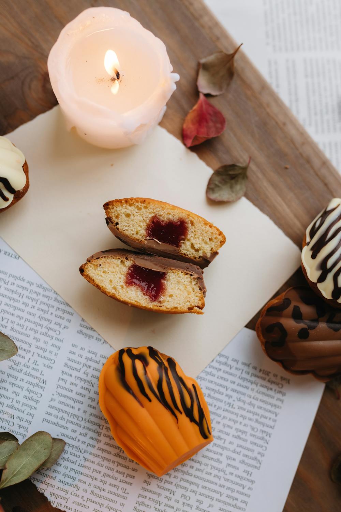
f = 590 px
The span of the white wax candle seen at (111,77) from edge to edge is 6.5cm.
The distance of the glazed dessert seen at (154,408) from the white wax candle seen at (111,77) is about 18.3cm.
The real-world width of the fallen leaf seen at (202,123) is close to 2.3cm.
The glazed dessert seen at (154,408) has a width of 5.4cm.
